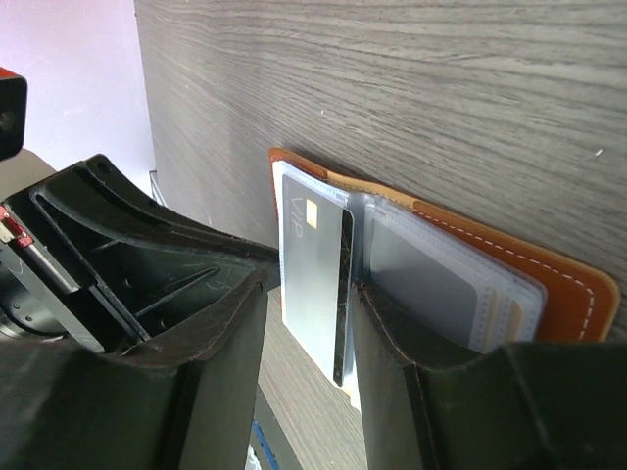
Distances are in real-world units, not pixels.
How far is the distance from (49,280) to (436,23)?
0.188m

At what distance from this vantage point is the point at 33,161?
19.6cm

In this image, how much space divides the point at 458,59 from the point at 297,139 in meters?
0.097

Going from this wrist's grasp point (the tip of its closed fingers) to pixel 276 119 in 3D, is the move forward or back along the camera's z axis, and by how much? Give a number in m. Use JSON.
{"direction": "forward", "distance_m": 0.050}

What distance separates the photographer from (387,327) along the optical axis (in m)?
0.091

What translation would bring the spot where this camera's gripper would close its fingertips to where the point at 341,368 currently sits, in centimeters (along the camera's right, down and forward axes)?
(1.4, 3.9, 1.3)

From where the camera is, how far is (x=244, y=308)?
0.338 feet

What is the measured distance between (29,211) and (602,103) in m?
0.204

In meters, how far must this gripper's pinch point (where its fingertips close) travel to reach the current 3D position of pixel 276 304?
0.111

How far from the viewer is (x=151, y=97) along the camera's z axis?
538 mm

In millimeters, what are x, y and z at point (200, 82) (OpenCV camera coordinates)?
(-93, -124, 310)

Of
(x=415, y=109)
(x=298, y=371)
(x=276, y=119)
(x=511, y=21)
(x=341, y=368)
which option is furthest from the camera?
(x=298, y=371)

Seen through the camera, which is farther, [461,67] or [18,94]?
[18,94]

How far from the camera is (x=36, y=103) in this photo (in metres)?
0.568

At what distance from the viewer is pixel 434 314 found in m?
0.106

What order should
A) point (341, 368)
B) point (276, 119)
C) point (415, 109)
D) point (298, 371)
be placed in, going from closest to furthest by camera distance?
point (415, 109) < point (341, 368) < point (276, 119) < point (298, 371)

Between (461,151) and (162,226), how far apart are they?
6.00 inches

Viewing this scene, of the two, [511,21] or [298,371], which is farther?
[298,371]

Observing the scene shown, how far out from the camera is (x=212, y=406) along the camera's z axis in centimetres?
7.1

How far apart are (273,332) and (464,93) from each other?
21.3 cm

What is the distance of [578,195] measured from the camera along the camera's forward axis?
80 mm

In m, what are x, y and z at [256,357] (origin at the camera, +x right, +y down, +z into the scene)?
(-0.019, 0.040, 0.123)

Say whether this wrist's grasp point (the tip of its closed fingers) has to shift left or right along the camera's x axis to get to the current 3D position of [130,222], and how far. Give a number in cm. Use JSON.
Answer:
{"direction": "left", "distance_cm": 8.7}

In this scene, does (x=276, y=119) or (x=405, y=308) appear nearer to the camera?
(x=405, y=308)

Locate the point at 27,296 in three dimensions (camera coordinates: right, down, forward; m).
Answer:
(-0.143, 0.031, 0.188)

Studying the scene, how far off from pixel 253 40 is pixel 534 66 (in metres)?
0.163

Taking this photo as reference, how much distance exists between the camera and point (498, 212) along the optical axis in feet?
0.319
